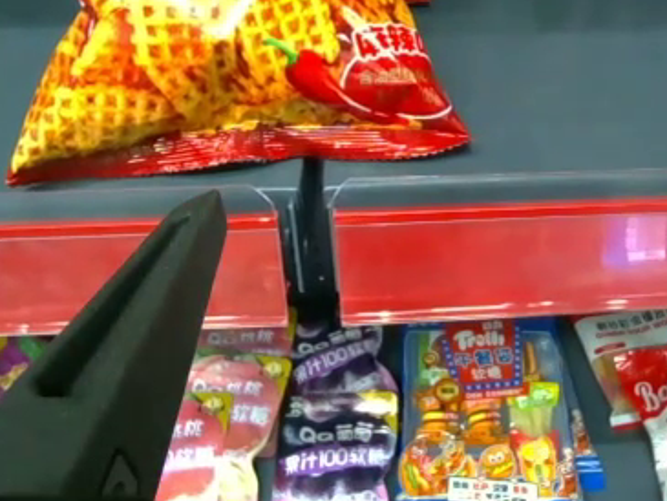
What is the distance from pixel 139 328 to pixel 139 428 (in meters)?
0.014

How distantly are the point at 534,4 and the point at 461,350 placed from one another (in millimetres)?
373

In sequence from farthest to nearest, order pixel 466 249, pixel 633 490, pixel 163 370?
pixel 633 490 > pixel 466 249 > pixel 163 370

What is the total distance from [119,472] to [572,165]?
7.02 inches

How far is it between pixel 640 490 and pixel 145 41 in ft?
1.815

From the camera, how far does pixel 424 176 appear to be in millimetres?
212

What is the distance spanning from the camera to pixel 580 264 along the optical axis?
203 millimetres

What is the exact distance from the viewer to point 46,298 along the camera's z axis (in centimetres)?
23.3

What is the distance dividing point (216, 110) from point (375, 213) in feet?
0.222

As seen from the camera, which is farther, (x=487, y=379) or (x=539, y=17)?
(x=487, y=379)

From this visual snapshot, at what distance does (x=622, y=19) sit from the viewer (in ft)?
0.933

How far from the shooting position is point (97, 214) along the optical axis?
0.227 meters

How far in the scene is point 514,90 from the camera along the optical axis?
24.6cm

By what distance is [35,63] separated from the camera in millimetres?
307

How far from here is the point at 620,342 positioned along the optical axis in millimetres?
596

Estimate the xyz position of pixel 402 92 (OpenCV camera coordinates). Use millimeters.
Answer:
(25, -57, 212)

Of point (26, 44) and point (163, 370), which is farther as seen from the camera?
point (26, 44)

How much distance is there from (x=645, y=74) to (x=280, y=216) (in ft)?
0.561

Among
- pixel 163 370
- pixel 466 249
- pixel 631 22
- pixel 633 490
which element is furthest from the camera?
pixel 633 490

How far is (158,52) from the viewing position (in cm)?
20.3

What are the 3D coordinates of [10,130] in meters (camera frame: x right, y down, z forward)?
(-0.132, -0.050, 0.266)

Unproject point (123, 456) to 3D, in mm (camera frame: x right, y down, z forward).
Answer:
(-27, 27, 83)
